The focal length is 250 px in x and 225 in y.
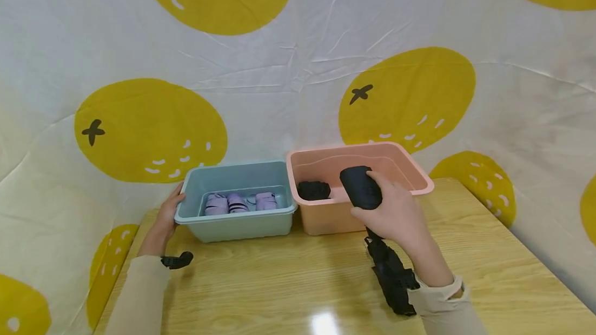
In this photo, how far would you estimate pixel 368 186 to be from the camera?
0.450 metres

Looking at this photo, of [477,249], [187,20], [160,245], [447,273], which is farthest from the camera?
[477,249]

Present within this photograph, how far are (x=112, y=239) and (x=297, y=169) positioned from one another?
20.33 inches

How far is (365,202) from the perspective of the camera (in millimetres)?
433

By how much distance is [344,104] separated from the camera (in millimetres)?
639

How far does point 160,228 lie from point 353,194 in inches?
16.13

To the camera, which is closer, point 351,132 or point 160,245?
point 160,245

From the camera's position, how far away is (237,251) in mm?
637

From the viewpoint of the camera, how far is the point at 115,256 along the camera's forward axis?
578 mm

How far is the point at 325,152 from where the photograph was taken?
2.399ft

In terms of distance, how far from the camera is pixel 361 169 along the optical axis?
1.593ft

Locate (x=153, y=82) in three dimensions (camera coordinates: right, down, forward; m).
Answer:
(-0.301, -0.198, 0.513)

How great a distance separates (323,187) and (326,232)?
14.4 cm

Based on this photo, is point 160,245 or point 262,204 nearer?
point 160,245

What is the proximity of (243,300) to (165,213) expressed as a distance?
279 mm

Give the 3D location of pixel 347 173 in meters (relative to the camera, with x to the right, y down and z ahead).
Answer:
(0.095, 0.012, 0.488)

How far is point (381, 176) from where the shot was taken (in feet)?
1.429

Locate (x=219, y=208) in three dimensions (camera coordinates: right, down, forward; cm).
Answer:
(-22.7, 13.0, 70.7)

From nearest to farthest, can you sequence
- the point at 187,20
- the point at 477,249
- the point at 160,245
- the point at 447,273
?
the point at 447,273, the point at 187,20, the point at 160,245, the point at 477,249

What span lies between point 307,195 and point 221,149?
306 millimetres

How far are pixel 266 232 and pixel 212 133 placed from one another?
0.317 metres

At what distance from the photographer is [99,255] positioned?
0.524 metres

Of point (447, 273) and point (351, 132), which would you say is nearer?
point (447, 273)
